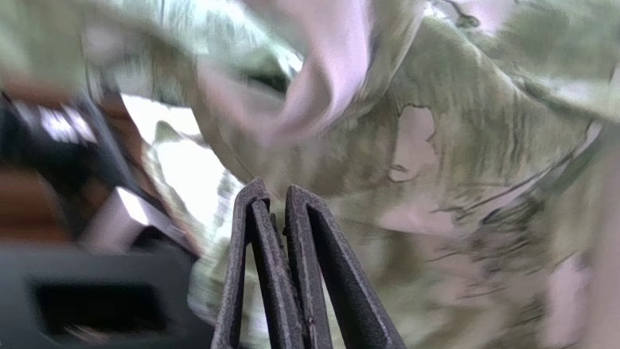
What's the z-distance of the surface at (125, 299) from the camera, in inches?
18.8 in
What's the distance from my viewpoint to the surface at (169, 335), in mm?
451 mm
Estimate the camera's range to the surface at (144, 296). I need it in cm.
48.4 cm
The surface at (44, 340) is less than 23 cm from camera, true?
nope
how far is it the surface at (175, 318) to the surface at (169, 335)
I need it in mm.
19 mm
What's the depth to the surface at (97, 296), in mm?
450 mm
